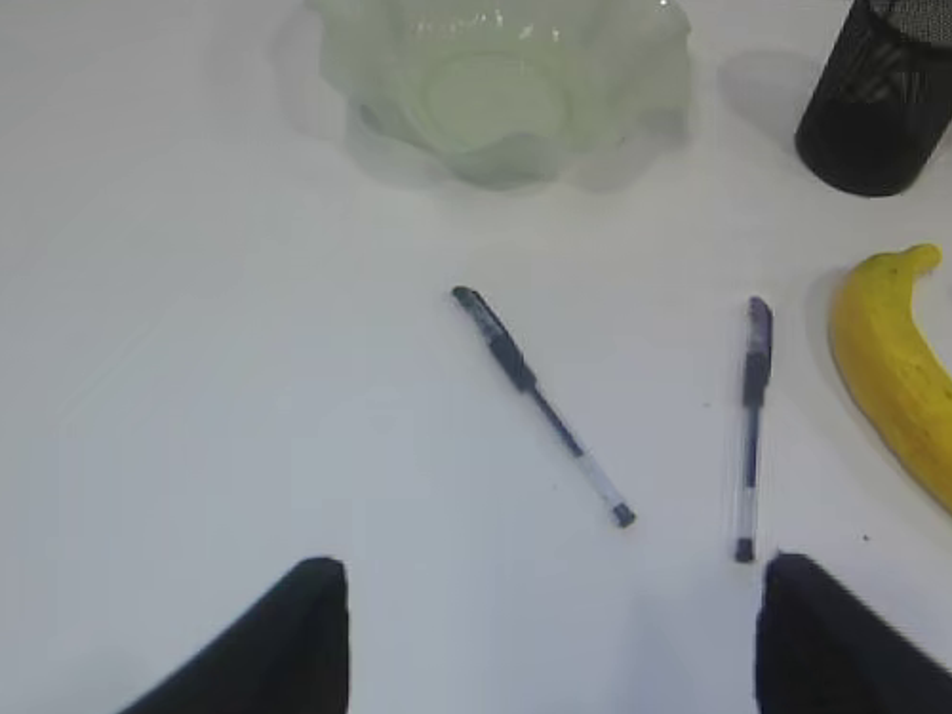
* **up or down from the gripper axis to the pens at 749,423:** down
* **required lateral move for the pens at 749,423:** right
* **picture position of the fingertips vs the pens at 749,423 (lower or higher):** lower
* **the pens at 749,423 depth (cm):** 46
